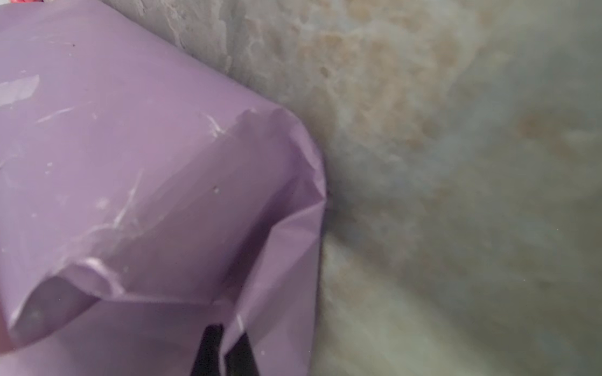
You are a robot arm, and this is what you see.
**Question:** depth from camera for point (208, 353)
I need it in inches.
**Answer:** It's 3.3 in away.

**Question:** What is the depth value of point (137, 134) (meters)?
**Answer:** I'd estimate 0.083 m.

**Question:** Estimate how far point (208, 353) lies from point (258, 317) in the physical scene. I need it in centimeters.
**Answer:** It's about 1.7 cm.

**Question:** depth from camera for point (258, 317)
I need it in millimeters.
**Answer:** Roughly 97 mm from the viewpoint.

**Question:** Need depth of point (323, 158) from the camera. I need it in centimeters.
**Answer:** It's roughly 10.2 cm from the lens.

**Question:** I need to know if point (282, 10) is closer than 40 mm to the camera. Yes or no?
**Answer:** no

